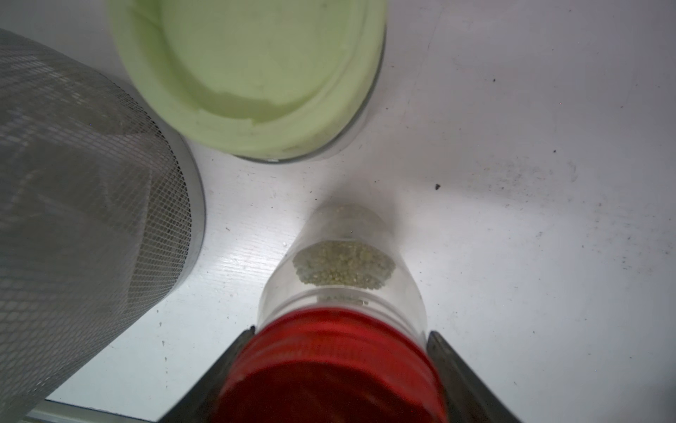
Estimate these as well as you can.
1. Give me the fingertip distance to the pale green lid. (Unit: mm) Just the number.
97
